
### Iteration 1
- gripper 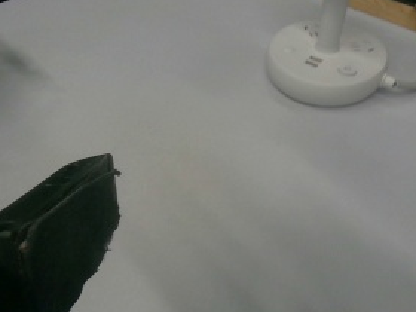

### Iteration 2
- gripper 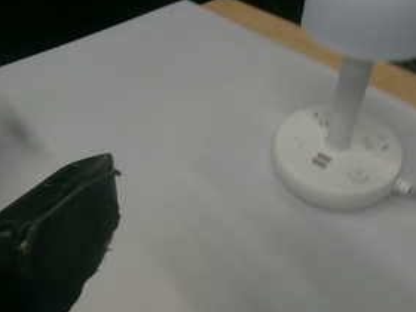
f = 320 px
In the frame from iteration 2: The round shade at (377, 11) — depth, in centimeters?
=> 16.5 centimetres
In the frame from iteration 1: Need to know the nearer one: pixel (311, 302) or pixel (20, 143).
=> pixel (311, 302)
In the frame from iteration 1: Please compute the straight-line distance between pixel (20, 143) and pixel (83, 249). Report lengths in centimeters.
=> 27.6 centimetres
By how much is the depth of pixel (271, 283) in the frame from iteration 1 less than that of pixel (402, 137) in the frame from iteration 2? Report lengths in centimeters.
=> 12.1 centimetres
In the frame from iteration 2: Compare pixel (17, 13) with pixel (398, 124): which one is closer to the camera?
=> pixel (398, 124)
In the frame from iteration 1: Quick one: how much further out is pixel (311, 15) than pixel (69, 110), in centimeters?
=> 7.2 centimetres
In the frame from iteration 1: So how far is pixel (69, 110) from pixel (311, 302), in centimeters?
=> 27.7 centimetres
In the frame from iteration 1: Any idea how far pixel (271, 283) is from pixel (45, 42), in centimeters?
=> 39.0 centimetres
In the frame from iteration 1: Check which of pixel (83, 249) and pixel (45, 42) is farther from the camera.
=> pixel (45, 42)
